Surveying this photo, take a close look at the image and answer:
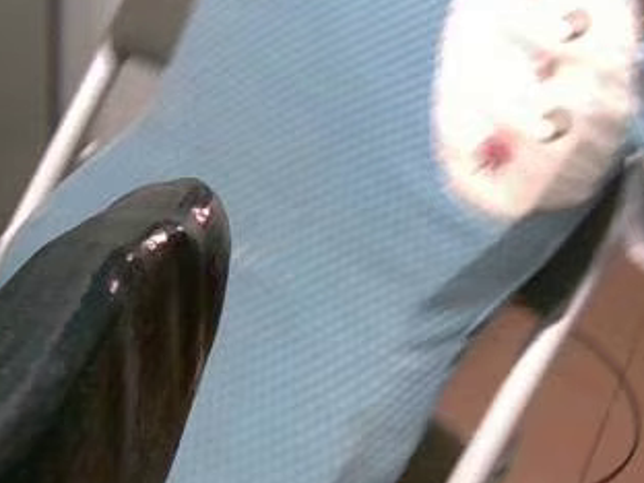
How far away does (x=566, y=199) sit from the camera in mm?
440

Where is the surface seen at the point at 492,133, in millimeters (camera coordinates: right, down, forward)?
(88, -56, 425)

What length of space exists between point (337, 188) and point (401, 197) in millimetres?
38

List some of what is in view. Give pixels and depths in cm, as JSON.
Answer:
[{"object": "folding chair", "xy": [366, 279], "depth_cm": 45.1}]

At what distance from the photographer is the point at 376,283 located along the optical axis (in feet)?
1.479

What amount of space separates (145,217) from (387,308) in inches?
14.68

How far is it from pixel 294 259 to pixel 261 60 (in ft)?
0.397

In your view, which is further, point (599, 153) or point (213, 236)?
point (599, 153)

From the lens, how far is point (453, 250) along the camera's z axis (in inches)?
17.58

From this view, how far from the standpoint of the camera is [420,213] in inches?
17.26

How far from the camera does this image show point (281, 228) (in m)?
0.472

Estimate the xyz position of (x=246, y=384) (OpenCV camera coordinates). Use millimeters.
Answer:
(-38, 75, 461)

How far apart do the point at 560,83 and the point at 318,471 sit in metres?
0.240

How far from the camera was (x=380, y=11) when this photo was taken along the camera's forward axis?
460 millimetres

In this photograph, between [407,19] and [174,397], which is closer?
[174,397]

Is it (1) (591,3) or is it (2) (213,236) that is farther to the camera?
(1) (591,3)

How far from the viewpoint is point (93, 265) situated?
0.251 ft

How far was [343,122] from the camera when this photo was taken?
0.463 meters
